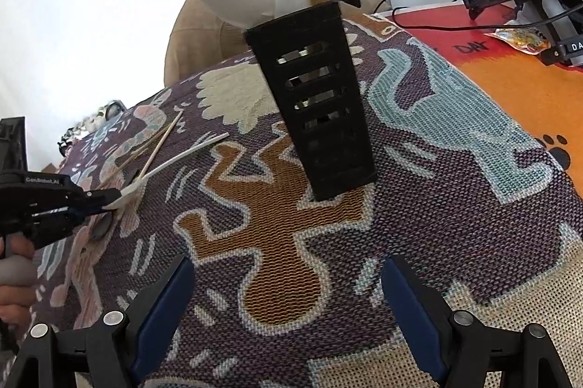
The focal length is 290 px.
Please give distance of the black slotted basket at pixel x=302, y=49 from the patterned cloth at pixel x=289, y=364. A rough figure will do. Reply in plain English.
The real-world distance between the black slotted basket at pixel x=302, y=49 and the patterned cloth at pixel x=289, y=364 is approximately 6 in.
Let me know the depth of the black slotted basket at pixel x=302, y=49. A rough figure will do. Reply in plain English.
The camera sees the black slotted basket at pixel x=302, y=49 at a depth of 5 in.
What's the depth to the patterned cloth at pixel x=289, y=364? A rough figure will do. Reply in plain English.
Looking through the camera, the patterned cloth at pixel x=289, y=364 is about 5 in away.
